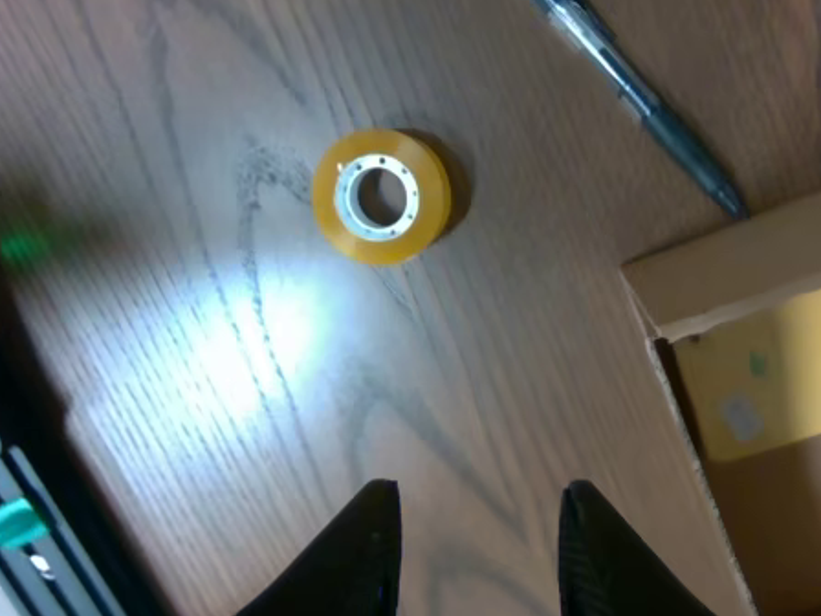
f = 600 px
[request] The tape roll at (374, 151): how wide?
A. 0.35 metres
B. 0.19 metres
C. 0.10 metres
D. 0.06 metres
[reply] D
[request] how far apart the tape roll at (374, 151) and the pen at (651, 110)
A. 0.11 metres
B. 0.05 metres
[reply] A
